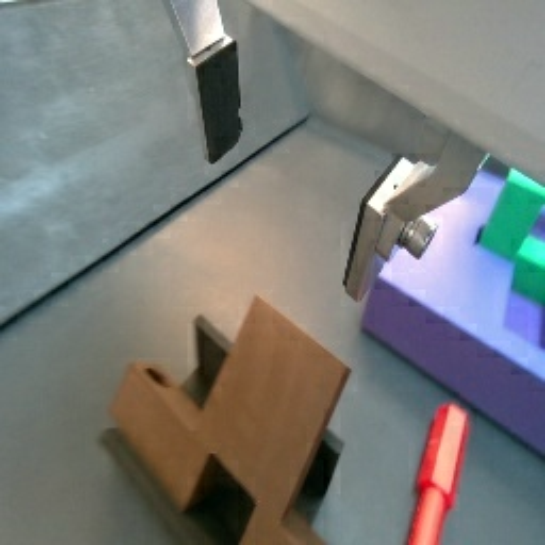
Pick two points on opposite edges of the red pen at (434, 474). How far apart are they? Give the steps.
Physical span: about 2.4 cm
Edges: (421, 472), (458, 479)
Span in pixels = sqrt((458 - 421)^2 + (479 - 472)^2) = 38 px
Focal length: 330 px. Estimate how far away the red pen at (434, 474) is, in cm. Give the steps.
Distance from the camera = focal length * physical span / span in pixels = 330 * 2.4 / 38 = 20.8 cm
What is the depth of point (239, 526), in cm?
20.4
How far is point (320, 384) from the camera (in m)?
0.174
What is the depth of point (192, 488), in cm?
18.5
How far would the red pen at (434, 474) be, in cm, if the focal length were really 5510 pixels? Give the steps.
Distance from the camera = focal length * physical span / span in pixels = 5510 * 2.4 / 38 = 348.0 cm
